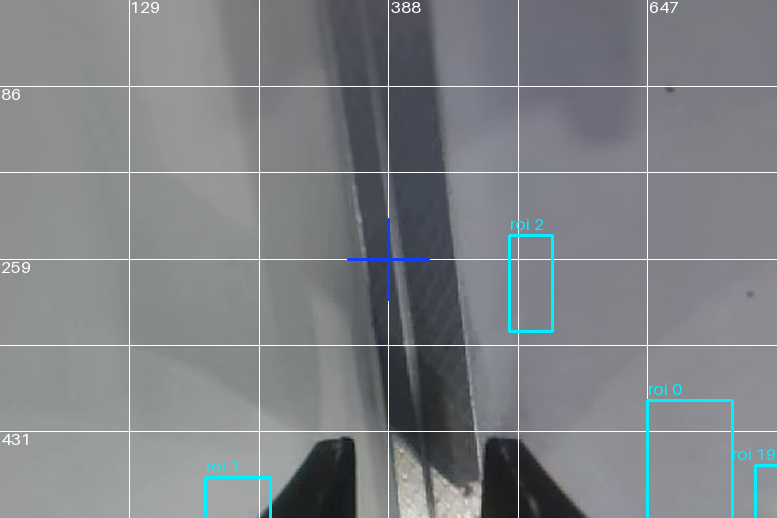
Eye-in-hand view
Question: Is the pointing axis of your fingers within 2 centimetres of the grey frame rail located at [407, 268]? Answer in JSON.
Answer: {"value": false}

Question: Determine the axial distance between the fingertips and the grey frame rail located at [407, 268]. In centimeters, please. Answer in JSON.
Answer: {"value_cm": 1.7}

